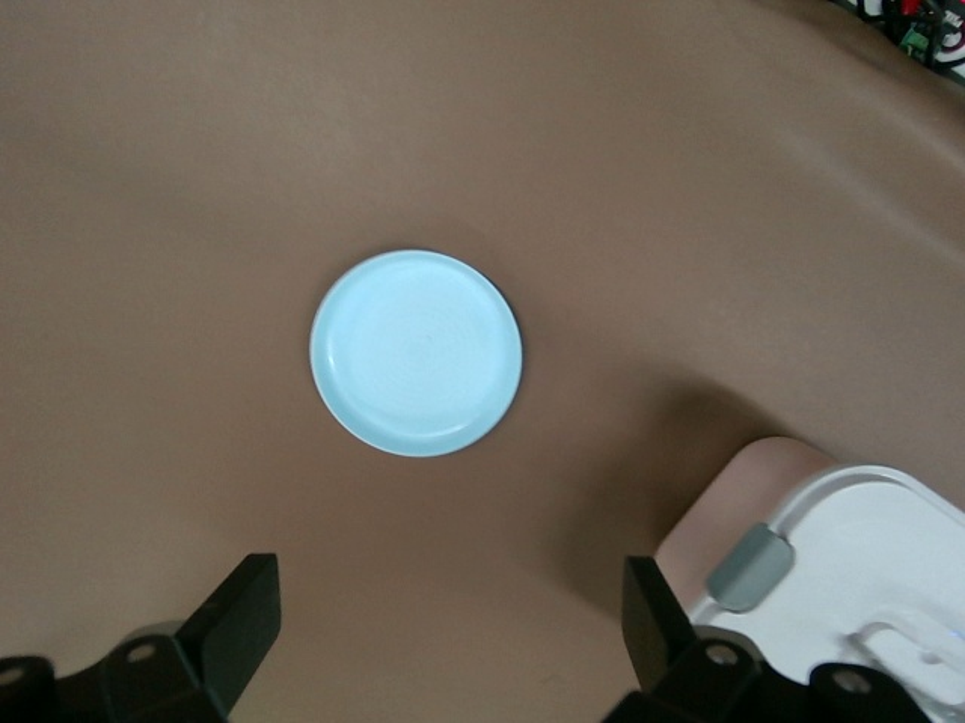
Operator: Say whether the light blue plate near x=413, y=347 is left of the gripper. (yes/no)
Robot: Yes
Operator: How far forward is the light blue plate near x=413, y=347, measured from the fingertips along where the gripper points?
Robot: 37.2 centimetres
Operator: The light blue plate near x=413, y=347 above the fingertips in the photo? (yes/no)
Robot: Yes
